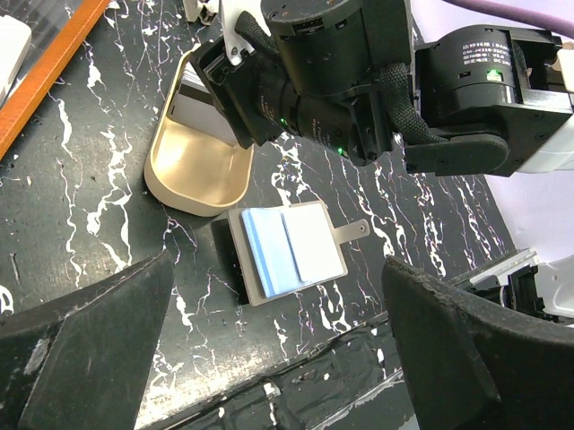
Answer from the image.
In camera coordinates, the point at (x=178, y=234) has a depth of 35.8 cm.
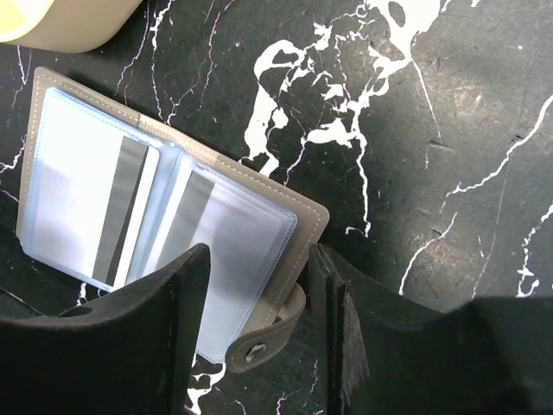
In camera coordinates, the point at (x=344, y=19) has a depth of 13.1 cm.
